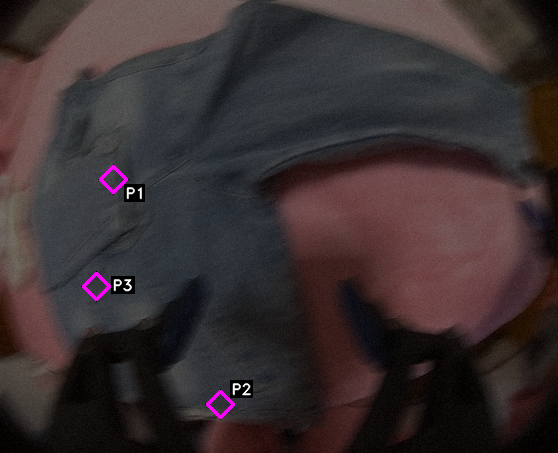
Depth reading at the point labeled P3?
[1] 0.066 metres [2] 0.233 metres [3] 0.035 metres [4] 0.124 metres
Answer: [2] 0.233 metres
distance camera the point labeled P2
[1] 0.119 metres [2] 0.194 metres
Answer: [2] 0.194 metres
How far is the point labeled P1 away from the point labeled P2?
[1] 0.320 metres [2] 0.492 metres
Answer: [1] 0.320 metres
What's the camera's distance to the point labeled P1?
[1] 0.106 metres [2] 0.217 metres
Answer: [2] 0.217 metres
